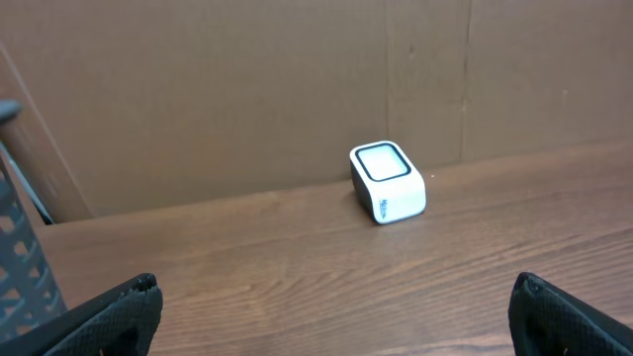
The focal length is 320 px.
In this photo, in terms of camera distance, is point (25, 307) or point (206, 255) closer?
point (25, 307)

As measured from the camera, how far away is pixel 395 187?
0.49 m

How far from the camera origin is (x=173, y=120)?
594 mm

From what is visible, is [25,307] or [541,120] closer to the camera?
[25,307]

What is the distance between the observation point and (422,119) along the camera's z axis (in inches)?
24.04

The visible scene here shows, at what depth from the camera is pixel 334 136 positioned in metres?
0.62

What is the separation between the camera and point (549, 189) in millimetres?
524

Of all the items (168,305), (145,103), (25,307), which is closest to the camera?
(25,307)

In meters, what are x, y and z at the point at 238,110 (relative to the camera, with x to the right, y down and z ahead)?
(-0.146, -0.126, 0.590)

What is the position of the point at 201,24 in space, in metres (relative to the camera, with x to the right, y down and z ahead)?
(-0.192, -0.254, 0.523)

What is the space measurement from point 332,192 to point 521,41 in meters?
0.43

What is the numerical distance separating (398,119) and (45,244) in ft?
2.27

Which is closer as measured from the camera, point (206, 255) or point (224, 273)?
point (224, 273)

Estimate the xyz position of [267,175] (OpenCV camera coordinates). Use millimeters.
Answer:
(-103, -7, 652)

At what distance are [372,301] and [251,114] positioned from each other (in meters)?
0.39

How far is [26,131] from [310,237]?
567 mm

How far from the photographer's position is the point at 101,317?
7.0cm

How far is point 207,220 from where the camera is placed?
58.4cm

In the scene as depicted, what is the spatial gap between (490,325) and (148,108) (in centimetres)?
61.4

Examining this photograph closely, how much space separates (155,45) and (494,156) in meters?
0.67

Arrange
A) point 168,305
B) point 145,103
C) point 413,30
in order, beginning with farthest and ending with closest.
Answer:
point 145,103 > point 413,30 > point 168,305

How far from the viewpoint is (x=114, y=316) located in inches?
2.94

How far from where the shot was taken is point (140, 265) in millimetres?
490
